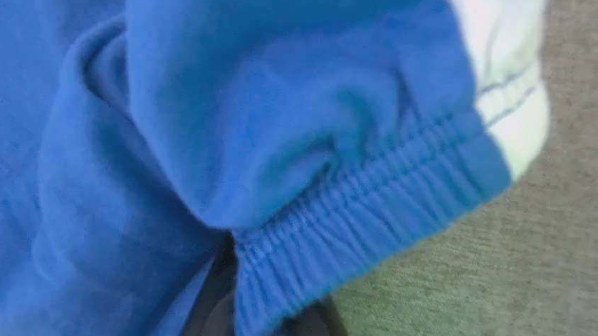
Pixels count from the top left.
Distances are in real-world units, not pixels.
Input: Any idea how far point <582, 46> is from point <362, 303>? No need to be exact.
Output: Approx. 9 cm
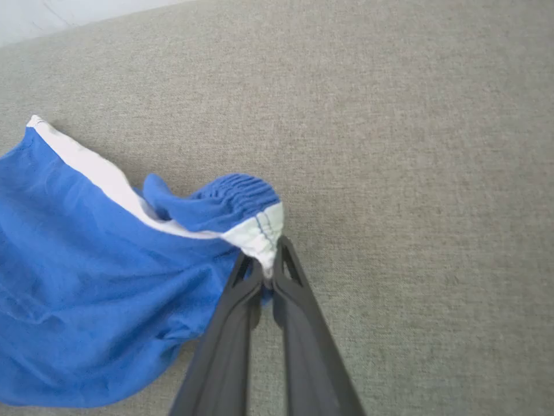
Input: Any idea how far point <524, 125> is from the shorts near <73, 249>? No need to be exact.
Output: Approx. 28 cm
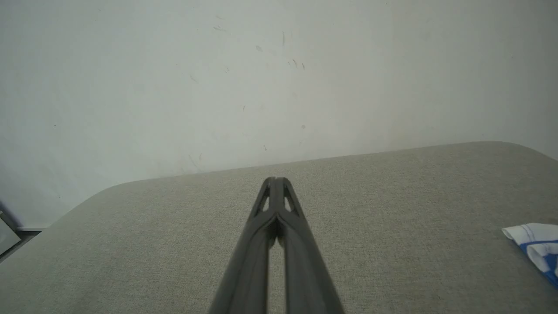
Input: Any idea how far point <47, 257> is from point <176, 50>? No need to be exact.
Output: Approx. 52 cm
